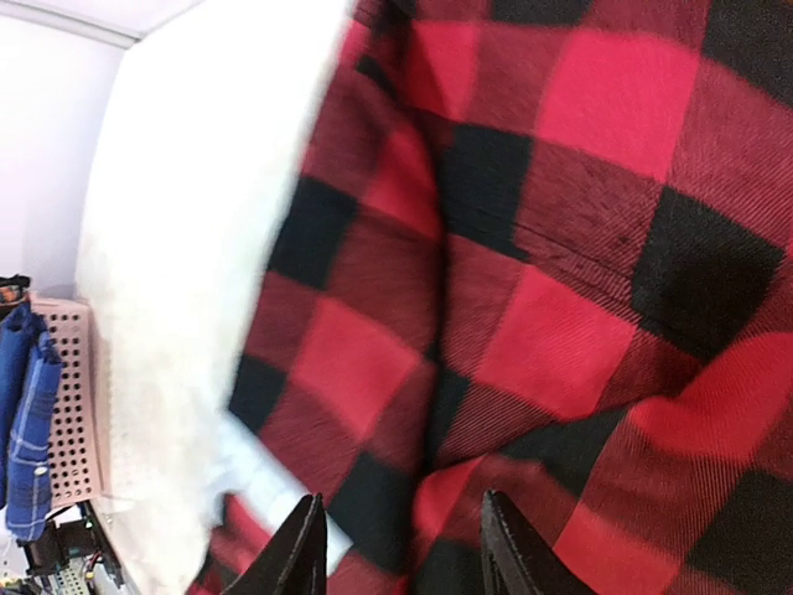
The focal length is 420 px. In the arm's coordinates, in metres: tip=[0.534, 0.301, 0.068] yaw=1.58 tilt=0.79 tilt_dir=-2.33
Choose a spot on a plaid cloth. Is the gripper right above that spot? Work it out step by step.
Plaid cloth: pixel (527, 296)
Where the gripper would land: (477, 468)
Error right in the picture ≈ 0.017 m
Error up in the picture ≈ 0.054 m
Picture right, in the arm's axes = (cos(yaw), sin(yaw)) = (cos(1.58), sin(1.58)) = (-0.009, 1.000)
Picture up, in the arm's axes = (-sin(yaw), cos(yaw)) = (-1.000, -0.009)
Move = error right · picture right + error up · picture up = 0.017 · (-0.009, 1.000) + 0.054 · (-1.000, -0.009) = (-0.054, 0.017) m
New position = tip + move = (0.534, 0.301) + (-0.054, 0.017) = (0.480, 0.318) m
Distance to move = √((-0.054)² + 0.017²) = 0.057 m
Lined up (within 0.02 m)? 0.057 ≥ 0.02, so no
